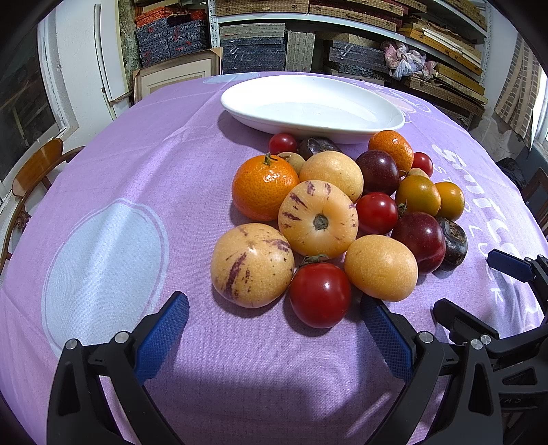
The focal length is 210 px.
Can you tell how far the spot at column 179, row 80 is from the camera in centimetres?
96.2 centimetres

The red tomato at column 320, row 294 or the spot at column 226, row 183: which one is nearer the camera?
the red tomato at column 320, row 294

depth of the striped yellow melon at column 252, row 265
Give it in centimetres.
9.1 centimetres

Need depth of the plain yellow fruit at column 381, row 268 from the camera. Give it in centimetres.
8.8 centimetres

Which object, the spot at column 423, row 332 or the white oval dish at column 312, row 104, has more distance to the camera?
the white oval dish at column 312, row 104

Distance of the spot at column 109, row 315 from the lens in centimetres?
10.2 centimetres

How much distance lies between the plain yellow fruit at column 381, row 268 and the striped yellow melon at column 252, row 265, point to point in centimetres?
5.9 centimetres

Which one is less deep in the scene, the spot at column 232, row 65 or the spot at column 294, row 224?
the spot at column 294, row 224

